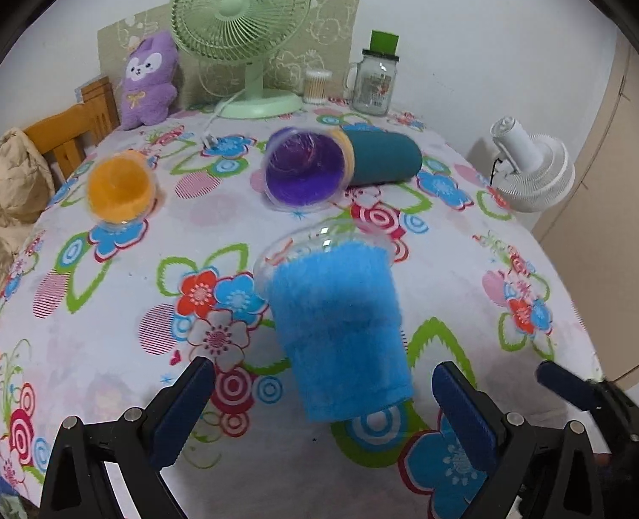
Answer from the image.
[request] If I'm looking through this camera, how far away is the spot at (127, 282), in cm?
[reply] Looks like 16.9 cm.
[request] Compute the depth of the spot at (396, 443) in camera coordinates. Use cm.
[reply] Roughly 11.6 cm from the viewpoint.
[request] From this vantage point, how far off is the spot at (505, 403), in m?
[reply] That's 0.130 m.
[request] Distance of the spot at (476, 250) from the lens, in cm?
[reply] The spot at (476, 250) sits about 23.0 cm away.
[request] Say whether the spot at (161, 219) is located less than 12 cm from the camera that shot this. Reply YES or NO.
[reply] NO
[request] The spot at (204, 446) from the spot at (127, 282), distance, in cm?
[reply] The distance is about 14.0 cm.
